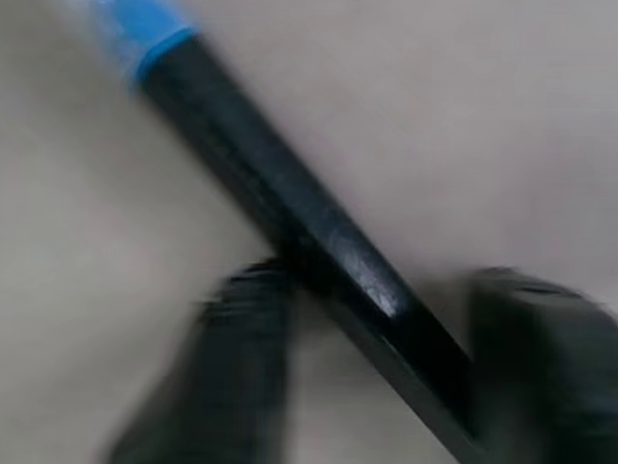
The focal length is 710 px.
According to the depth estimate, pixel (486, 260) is 4 inches from the camera.
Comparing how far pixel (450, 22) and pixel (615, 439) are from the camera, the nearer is pixel (615, 439).
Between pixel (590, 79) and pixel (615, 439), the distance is 2 inches.
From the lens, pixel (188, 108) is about 3 inches away.
